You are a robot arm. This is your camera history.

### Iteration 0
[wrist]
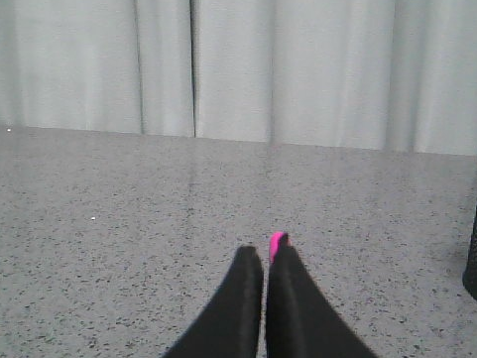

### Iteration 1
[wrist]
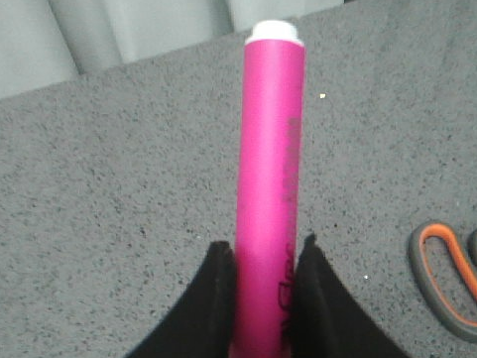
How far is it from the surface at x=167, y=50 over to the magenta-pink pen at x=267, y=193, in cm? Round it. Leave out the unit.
38
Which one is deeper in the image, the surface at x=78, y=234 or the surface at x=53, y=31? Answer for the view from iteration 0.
surface at x=53, y=31
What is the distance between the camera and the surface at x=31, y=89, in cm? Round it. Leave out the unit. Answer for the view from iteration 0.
68
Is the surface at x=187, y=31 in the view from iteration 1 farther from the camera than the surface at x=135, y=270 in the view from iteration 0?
Yes.
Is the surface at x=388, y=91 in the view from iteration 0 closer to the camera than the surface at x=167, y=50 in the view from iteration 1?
No.
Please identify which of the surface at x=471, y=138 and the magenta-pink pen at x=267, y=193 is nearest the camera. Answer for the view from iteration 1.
magenta-pink pen at x=267, y=193
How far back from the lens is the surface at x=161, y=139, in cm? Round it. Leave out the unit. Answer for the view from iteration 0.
65
